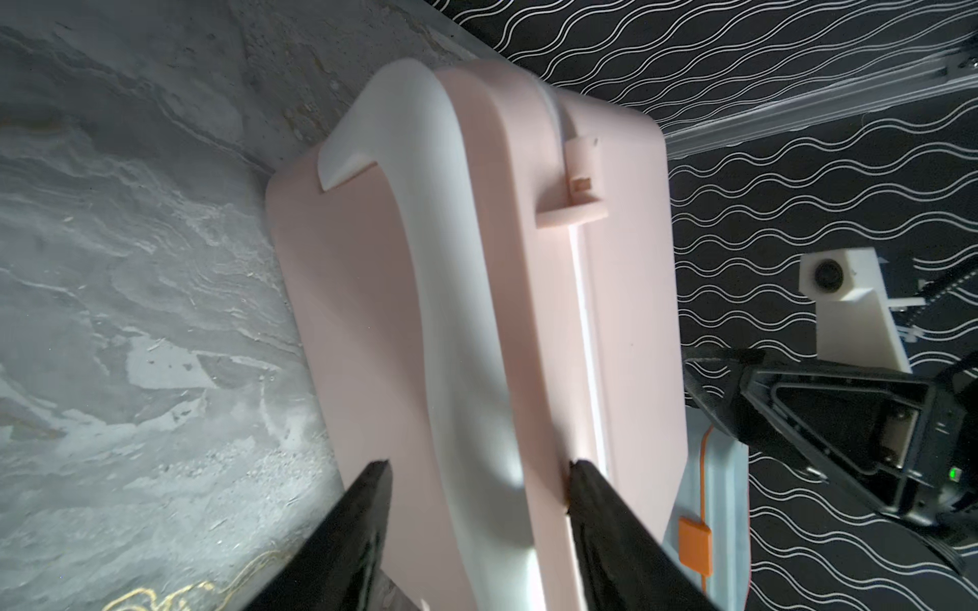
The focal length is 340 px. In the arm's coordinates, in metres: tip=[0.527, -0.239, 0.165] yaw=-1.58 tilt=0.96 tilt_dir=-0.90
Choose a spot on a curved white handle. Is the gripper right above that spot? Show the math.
Curved white handle: at (399, 130)
Spot straight below the gripper: (475, 480)
Error right in the image: about -0.021 m
Error up in the image: about 0.092 m
Image right, in the arm's axes = (cos(yaw), sin(yaw)) = (cos(-1.58), sin(-1.58)) = (-0.009, -1.000)
Image up, in the arm's axes = (-sin(yaw), cos(yaw)) = (1.000, -0.009)
Move = error right * image right + error up * image up = -0.021 * (-0.009, -1.000) + 0.092 * (1.000, -0.009) = (0.092, 0.020) m
Target = tip + move = (0.527, -0.239) + (0.092, 0.020) = (0.619, -0.219) m
Distance to move = sqrt(0.092^2 + 0.020^2) = 0.094 m
Lined up (within 0.02 m)? 0.094 >= 0.02, so no
